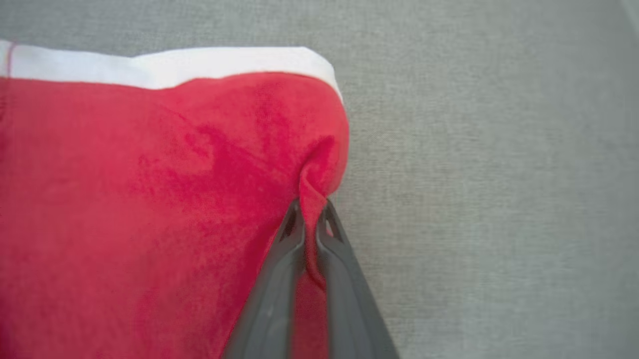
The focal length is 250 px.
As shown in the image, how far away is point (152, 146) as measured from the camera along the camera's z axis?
0.413 ft

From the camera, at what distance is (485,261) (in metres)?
0.13

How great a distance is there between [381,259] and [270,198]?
6.6 centimetres

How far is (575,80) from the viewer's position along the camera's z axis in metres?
0.17

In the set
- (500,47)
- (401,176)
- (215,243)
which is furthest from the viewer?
(500,47)

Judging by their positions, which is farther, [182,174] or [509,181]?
[509,181]

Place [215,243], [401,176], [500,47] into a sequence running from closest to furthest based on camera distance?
[215,243] → [401,176] → [500,47]

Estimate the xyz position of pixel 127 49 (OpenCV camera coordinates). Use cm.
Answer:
(-11.0, -7.4, 13.6)

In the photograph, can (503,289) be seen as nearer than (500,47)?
Yes

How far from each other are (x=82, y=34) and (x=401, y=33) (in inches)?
7.72

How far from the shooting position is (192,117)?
127mm

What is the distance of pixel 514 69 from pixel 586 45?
0.317 ft

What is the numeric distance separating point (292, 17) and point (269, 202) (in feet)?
0.39

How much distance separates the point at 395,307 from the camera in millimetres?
125

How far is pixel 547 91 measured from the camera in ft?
0.54

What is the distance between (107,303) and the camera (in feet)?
0.34

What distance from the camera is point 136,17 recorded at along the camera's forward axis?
14.3 cm

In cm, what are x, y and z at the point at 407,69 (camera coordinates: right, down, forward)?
(5.6, -6.8, 15.2)

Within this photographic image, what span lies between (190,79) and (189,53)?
0.02 m

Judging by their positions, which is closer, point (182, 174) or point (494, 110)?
point (182, 174)

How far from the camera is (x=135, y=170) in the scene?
0.12 m

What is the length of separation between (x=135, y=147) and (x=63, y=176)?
3.9 centimetres

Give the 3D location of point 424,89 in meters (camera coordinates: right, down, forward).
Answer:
(0.066, -0.055, 0.150)
